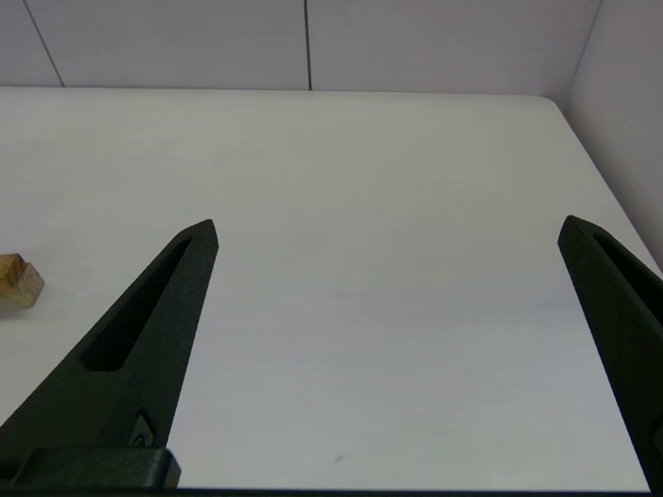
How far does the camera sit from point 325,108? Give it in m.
around 0.657 meters

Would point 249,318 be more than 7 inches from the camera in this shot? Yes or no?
yes

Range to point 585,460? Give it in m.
around 0.292 meters

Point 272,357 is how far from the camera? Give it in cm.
around 35.6 centimeters

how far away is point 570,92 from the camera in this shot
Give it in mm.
around 636 millimeters

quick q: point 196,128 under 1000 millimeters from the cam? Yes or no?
yes

